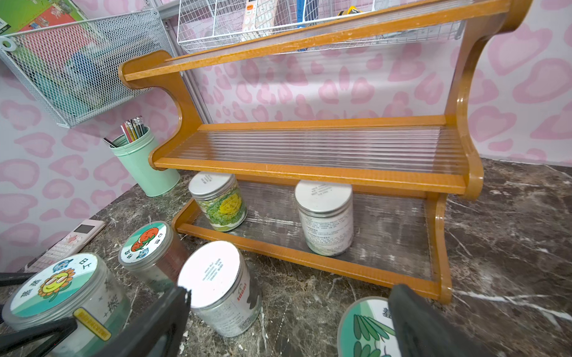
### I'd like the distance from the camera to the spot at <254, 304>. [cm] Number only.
30

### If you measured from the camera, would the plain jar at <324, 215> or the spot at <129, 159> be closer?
plain jar at <324, 215>

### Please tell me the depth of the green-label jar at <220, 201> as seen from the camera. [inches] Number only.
15

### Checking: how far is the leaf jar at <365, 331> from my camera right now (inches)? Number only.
8

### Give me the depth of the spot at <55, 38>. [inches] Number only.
19

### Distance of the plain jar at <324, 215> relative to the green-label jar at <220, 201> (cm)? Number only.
20

